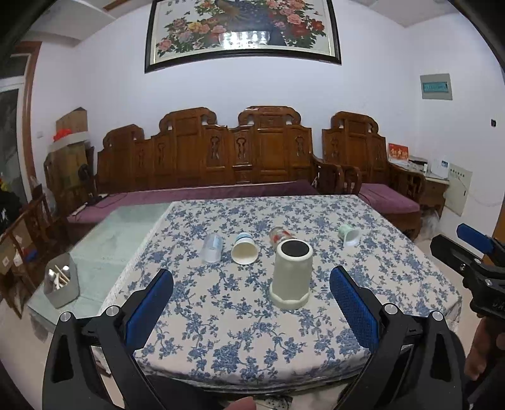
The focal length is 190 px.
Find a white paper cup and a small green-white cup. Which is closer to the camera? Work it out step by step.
White paper cup: pixel (245, 248), depth ~ 50.4 cm
Small green-white cup: pixel (349, 235), depth ~ 55.6 cm
Compare the depths: 50.4 < 55.6
Closer: white paper cup
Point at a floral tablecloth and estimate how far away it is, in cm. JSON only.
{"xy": [240, 319], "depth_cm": 35.5}
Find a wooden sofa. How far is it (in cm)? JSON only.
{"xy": [234, 151], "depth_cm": 153.2}
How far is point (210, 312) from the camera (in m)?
0.37
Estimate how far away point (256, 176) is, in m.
1.57
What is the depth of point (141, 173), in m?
1.55
